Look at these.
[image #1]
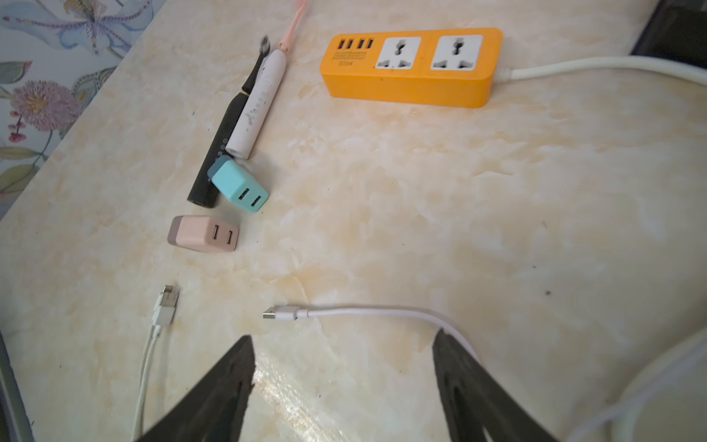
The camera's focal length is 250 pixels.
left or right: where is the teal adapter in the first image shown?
left

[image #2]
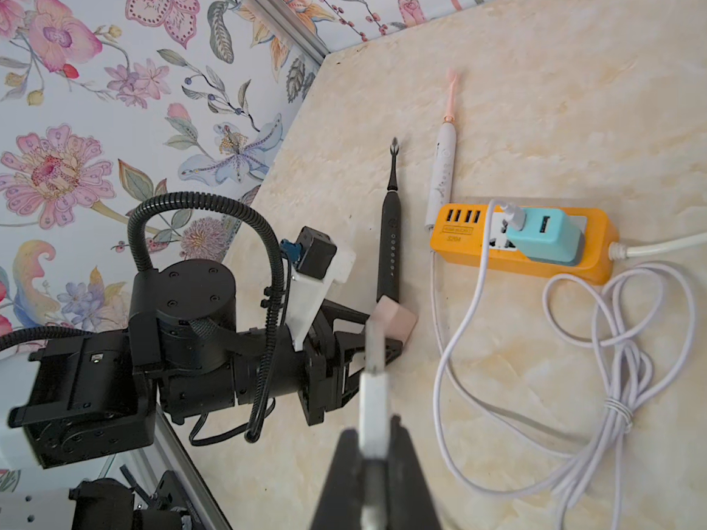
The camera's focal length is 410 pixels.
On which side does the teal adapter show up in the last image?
right

